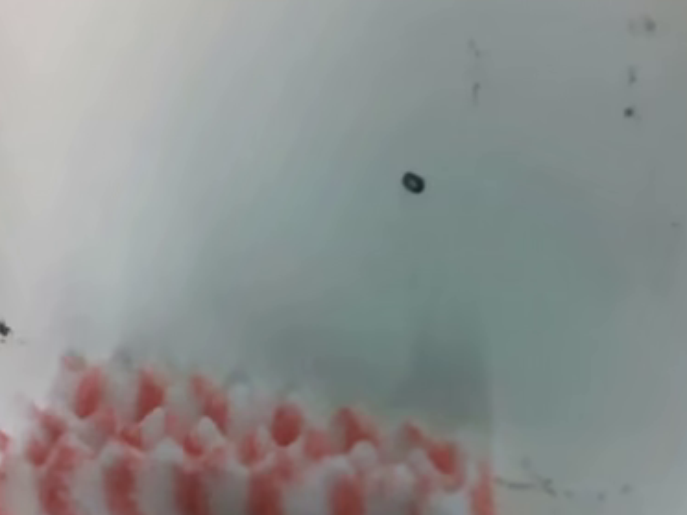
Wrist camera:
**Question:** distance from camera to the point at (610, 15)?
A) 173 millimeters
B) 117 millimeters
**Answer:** A) 173 millimeters

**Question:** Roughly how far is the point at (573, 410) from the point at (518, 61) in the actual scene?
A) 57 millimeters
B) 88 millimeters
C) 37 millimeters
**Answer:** A) 57 millimeters

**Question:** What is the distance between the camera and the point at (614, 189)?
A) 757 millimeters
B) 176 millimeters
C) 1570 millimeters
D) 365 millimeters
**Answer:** B) 176 millimeters

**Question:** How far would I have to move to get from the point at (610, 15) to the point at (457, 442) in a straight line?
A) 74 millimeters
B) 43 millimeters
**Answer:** A) 74 millimeters

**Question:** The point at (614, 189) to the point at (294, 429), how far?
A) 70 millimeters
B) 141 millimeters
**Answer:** A) 70 millimeters

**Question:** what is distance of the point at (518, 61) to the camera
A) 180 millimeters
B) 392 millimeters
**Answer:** A) 180 millimeters

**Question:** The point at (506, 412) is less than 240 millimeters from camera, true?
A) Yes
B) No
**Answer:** A) Yes

